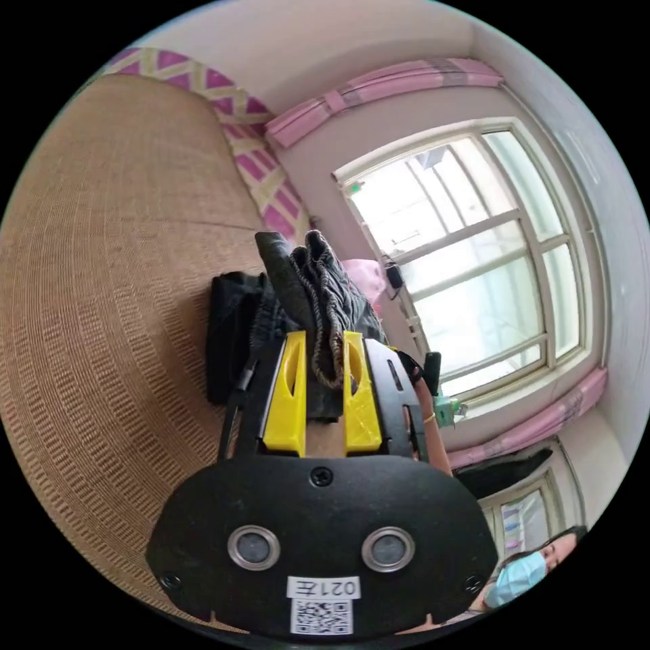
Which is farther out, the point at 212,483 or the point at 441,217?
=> point at 441,217
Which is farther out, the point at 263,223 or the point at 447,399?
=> point at 447,399
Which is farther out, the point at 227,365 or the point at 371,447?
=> point at 227,365
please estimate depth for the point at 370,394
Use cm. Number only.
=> 7.9
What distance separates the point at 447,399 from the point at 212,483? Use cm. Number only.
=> 148.9
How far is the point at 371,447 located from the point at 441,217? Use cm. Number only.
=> 135.7
